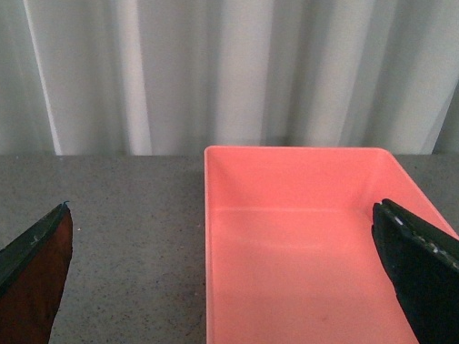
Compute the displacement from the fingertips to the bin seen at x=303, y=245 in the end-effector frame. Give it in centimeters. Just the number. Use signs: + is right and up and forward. [14.7, -29.9, 25.9]
